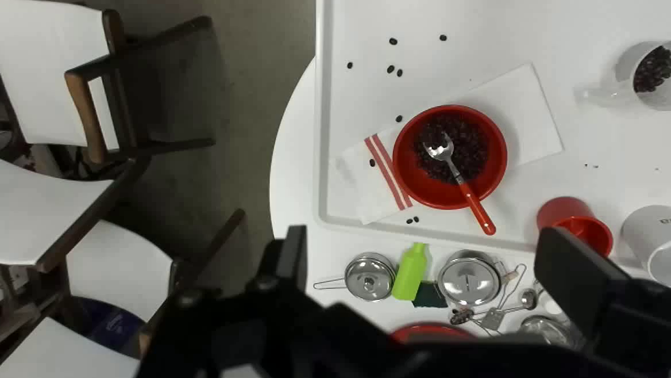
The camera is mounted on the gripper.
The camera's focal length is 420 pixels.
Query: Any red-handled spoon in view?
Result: yes
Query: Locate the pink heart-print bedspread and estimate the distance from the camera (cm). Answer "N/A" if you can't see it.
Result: N/A
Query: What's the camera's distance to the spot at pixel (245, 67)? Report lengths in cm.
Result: 157 cm or so.
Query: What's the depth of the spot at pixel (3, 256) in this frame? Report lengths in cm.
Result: About 110 cm from the camera.
